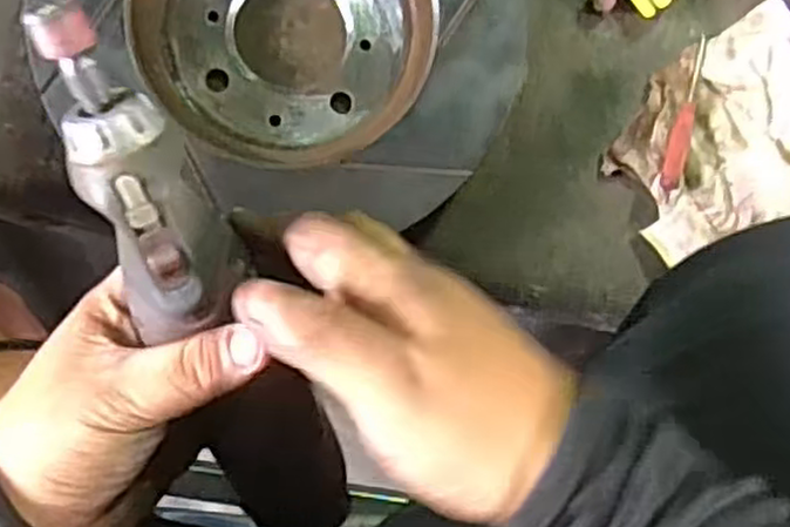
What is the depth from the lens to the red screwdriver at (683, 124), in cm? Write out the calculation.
Opposite edges: (703, 35), (667, 195)
Real size across the view ~ 9.8 cm
Size in the image = sqrt((703 - 667)**2 + (195 - 35)**2) = 164 px
Focal length ~ 840 px
Distance = focal length * real size / size in the image = 840 * 9.8 / 164 = 50.2 cm
